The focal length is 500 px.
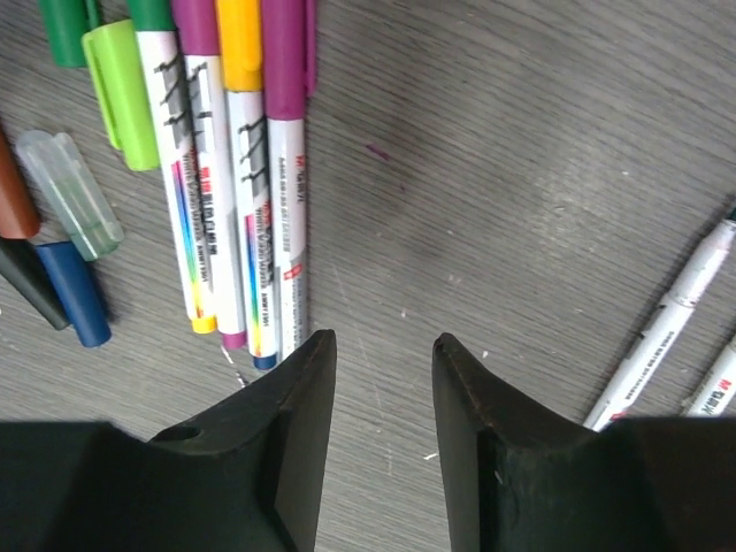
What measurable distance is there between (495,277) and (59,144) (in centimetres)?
14.8

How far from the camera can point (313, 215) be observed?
0.548 feet

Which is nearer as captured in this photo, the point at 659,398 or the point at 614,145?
the point at 614,145

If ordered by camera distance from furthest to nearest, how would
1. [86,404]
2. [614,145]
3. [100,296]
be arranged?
[86,404] > [100,296] > [614,145]

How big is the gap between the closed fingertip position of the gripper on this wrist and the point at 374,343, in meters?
0.039

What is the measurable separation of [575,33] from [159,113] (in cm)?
12.0

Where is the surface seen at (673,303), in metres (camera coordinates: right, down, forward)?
(0.100, 0.009, 0.157)

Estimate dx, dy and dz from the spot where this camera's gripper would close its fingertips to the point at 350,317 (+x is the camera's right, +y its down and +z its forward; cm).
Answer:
(-1.0, -0.4, 3.4)

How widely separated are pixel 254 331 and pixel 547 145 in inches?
4.56

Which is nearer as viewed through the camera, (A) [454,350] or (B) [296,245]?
(A) [454,350]

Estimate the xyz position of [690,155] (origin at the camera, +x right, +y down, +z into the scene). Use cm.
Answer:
(9.6, -3.6, 14.3)

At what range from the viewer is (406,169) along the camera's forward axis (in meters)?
0.156

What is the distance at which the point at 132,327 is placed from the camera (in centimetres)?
19.9

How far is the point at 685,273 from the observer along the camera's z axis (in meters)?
0.154

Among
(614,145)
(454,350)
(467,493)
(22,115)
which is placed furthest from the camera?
(22,115)

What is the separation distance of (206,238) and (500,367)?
0.115 meters

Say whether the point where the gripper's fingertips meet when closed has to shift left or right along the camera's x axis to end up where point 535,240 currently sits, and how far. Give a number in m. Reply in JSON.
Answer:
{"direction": "right", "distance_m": 0.051}

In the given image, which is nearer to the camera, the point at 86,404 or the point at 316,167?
the point at 316,167

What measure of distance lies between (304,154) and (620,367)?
132 millimetres

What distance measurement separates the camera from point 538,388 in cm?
18.7

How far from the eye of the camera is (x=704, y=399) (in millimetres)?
172

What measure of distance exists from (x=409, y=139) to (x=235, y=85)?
0.171ft

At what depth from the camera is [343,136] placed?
0.505 feet

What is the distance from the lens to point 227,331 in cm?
18.1

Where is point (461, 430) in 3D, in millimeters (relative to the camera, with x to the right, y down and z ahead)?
(16, 27, 85)

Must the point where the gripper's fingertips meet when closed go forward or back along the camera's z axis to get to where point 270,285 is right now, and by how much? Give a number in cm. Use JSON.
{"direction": "forward", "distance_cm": 2.4}

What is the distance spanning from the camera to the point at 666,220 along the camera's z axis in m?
0.152
